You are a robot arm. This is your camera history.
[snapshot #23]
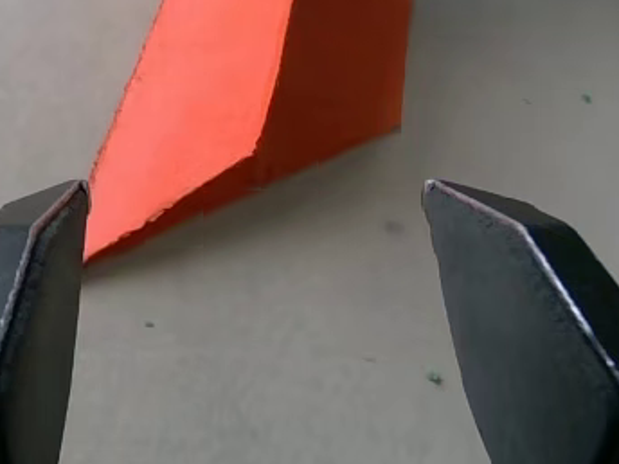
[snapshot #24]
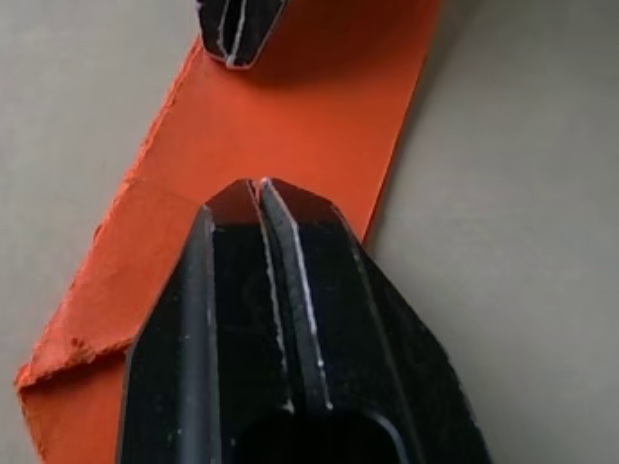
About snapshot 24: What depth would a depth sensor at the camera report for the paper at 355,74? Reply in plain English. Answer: 11.4 cm or so.
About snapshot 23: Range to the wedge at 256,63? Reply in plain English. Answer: I'd say 17.1 cm.
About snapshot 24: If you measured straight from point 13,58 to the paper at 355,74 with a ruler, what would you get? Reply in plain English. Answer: Looks like 5.6 cm.
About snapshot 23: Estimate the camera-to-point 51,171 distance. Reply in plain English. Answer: Somewhere near 15.9 cm.
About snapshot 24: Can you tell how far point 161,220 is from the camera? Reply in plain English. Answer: 10.1 cm, roughly.
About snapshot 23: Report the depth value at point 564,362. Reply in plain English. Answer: About 7.2 cm.
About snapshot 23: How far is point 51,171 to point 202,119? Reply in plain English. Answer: The distance is about 3.8 cm.
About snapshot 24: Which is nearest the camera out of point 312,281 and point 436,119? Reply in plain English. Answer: It's point 312,281.
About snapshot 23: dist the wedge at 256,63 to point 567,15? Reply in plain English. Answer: roughly 11.8 cm
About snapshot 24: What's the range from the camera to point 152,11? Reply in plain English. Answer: 11.6 cm.
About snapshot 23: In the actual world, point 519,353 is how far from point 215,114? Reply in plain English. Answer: Around 10.5 cm.
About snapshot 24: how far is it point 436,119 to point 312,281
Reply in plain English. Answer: Just about 5.4 cm.
